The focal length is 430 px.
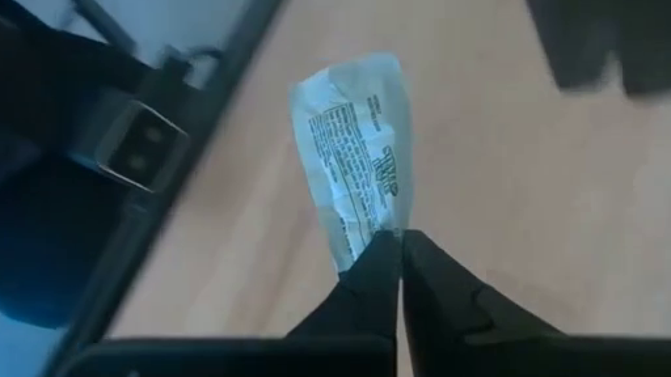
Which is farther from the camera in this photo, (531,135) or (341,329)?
(531,135)

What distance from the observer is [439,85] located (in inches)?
9.51

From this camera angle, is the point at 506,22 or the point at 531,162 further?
the point at 506,22

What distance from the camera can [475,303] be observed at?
68mm

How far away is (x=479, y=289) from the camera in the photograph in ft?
0.239

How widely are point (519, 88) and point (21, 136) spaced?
0.699 metres

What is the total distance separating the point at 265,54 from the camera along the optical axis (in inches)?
11.54

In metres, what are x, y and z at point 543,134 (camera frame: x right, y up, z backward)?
(0.106, 0.028, -0.214)

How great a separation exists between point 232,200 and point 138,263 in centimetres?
7.2

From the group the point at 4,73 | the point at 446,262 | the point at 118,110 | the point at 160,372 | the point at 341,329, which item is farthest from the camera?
the point at 4,73

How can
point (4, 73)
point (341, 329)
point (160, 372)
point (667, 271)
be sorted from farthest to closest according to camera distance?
point (4, 73) → point (667, 271) → point (341, 329) → point (160, 372)

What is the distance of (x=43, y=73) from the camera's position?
2.281 feet

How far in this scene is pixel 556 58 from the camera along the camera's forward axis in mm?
101

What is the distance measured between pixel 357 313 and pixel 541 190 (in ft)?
0.563

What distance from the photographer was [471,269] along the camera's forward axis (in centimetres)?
20.3

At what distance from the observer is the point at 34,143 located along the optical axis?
658 millimetres

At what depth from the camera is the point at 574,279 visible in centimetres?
18.7

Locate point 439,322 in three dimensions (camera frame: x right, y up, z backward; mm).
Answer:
(16, -21, -67)

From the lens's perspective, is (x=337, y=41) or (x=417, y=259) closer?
(x=417, y=259)

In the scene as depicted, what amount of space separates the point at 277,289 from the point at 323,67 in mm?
141

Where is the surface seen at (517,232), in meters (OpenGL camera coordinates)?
(0.087, -0.021, -0.202)

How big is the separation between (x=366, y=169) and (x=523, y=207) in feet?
0.418

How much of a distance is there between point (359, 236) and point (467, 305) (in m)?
0.045
